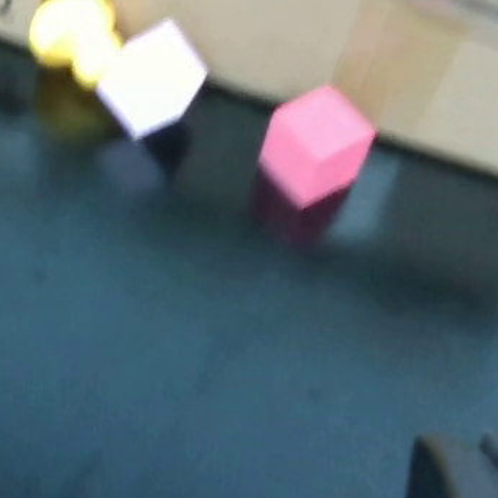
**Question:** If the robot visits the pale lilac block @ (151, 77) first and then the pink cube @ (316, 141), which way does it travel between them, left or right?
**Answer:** Right.

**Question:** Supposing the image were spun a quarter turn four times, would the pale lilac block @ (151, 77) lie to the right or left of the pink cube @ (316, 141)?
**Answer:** Left.

